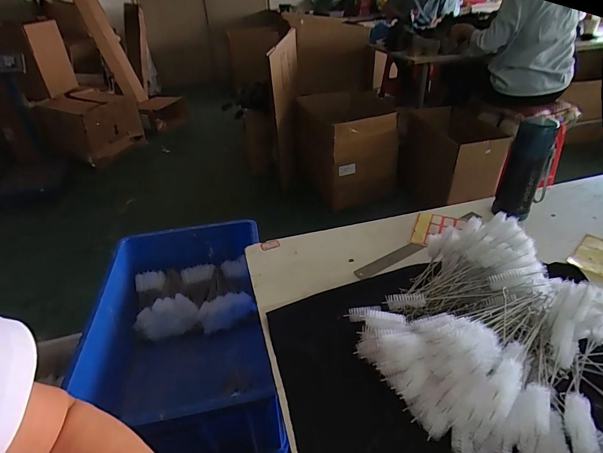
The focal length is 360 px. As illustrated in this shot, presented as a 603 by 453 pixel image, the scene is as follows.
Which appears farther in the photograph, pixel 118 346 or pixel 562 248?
pixel 118 346

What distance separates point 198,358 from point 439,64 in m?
1.898

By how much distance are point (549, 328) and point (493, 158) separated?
149.5cm

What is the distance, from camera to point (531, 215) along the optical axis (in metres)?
0.755

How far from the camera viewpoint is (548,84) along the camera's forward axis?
1763 mm

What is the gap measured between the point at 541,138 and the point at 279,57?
4.270ft

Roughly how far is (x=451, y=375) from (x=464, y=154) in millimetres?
1575

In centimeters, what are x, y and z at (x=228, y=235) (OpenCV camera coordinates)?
(-23.5, 2.9, 115.6)

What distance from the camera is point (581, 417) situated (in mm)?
333

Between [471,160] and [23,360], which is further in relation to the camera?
[471,160]

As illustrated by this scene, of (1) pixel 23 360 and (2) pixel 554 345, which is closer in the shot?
(1) pixel 23 360

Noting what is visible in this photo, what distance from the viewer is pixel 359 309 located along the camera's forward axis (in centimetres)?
52.4

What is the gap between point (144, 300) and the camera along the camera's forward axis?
3.632 ft

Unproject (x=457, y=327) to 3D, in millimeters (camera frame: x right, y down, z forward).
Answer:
(172, 111, 398)

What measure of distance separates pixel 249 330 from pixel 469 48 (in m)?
1.846

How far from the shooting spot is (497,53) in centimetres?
185.3

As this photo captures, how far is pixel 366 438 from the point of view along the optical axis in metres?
0.406

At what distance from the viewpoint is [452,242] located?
1.920 feet

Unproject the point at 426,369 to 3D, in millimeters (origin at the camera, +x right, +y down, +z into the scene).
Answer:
(138, 157, 395)

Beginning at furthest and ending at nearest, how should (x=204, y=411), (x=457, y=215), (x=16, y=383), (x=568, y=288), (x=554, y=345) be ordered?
(x=457, y=215), (x=204, y=411), (x=568, y=288), (x=554, y=345), (x=16, y=383)

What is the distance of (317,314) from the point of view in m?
0.553

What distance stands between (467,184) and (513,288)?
1479 millimetres

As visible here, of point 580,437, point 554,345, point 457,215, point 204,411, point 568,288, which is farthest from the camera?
point 457,215
